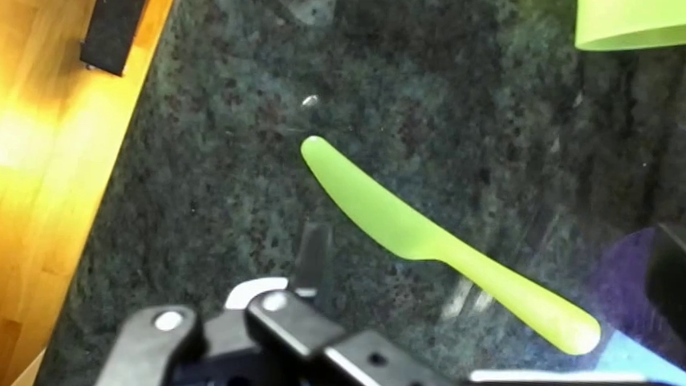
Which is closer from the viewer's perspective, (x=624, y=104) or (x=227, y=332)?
(x=227, y=332)

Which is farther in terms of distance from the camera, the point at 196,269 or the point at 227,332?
the point at 196,269

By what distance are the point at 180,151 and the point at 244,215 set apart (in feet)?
0.128

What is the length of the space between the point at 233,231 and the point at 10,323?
1.195 m

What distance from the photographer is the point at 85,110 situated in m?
1.154

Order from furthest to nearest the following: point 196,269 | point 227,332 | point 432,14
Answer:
point 196,269, point 432,14, point 227,332

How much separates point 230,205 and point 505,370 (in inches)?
6.18

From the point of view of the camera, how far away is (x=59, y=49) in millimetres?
1125

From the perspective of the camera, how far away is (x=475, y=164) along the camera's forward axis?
10.49 inches

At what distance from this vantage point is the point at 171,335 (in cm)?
10.4

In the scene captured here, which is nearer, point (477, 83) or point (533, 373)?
point (477, 83)

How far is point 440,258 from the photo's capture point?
272 millimetres

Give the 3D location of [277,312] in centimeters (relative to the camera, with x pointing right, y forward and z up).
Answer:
(-1.2, 11.2, -2.2)

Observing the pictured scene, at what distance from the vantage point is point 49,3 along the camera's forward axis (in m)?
1.104

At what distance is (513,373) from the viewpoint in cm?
29.2

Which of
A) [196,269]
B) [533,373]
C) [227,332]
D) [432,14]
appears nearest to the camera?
[227,332]

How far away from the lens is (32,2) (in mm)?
1103

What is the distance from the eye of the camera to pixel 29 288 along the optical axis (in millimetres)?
1237

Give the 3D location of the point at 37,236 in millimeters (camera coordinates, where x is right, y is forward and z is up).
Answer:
(-605, 1211, -86)

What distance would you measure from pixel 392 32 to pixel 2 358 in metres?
1.315

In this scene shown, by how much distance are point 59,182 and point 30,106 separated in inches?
6.01

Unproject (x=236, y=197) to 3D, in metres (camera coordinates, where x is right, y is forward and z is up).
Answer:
(-0.047, 0.264, -0.002)

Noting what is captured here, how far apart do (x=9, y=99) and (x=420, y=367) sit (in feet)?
4.092
